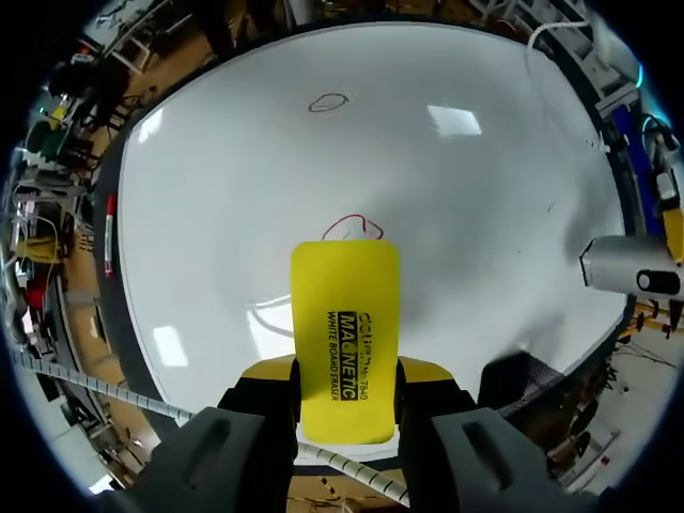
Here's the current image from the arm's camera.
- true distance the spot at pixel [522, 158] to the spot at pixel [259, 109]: 31 centimetres
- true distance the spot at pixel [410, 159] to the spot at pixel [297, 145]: 11 centimetres
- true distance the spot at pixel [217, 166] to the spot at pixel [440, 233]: 24 centimetres
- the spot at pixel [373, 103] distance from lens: 19 centimetres
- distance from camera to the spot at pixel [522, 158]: 18 centimetres
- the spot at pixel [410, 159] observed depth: 19 centimetres
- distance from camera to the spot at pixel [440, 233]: 19 centimetres
